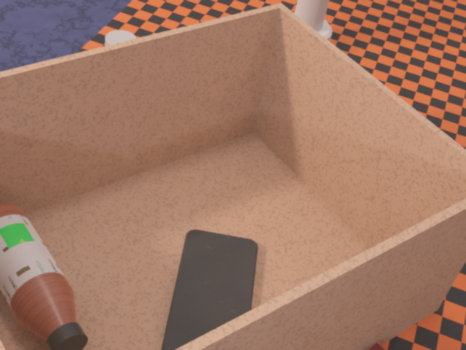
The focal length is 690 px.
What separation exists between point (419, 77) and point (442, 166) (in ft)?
1.316

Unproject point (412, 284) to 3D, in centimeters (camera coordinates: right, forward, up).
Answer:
(14.7, 56.4, -8.9)

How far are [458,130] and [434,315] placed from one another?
1.014ft

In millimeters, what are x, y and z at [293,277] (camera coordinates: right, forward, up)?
(58, 666, -99)

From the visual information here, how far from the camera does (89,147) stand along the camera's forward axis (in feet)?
2.197

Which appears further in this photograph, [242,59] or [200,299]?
[242,59]

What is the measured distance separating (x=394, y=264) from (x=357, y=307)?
44 mm

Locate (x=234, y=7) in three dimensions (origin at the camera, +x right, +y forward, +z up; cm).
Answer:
(0.3, 103.1, 25.0)

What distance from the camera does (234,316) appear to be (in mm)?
614

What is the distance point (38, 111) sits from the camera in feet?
1.980

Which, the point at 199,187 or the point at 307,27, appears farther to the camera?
the point at 199,187

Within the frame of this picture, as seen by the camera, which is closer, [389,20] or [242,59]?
[242,59]

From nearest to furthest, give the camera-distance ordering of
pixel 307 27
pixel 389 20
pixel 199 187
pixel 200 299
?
1. pixel 200 299
2. pixel 307 27
3. pixel 199 187
4. pixel 389 20

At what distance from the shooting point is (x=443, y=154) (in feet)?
1.925

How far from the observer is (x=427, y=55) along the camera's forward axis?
1.010 metres

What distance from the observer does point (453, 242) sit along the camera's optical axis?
55.9 cm

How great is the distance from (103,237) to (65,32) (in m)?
1.826

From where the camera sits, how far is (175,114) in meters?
0.714

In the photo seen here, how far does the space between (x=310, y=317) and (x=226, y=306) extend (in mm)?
159

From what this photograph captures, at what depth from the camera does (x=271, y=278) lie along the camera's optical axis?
2.168ft

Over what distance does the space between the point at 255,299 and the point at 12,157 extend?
0.257 m

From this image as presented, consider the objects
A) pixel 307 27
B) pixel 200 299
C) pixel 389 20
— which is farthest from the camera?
pixel 389 20

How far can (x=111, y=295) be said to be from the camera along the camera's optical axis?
62.1 cm
